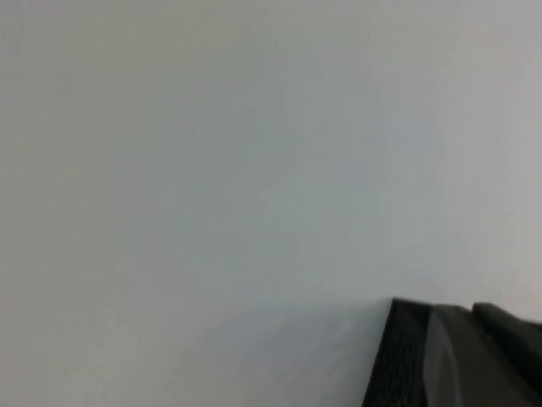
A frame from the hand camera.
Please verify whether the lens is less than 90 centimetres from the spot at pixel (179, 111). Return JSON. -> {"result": true}
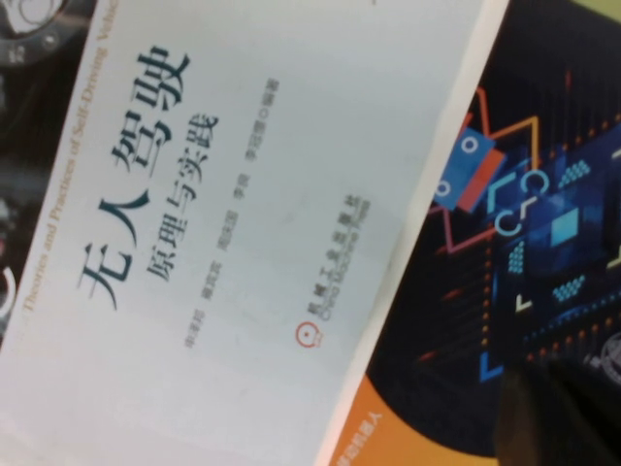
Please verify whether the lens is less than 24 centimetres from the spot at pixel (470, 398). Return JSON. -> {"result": true}
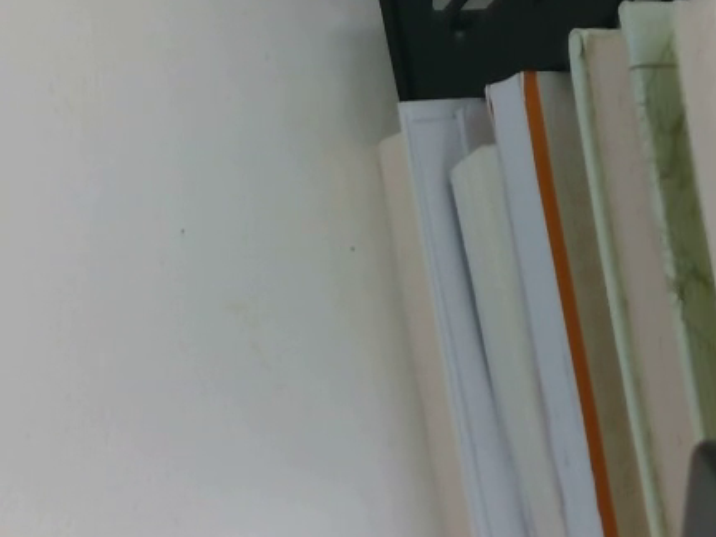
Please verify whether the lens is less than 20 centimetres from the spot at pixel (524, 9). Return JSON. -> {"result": false}
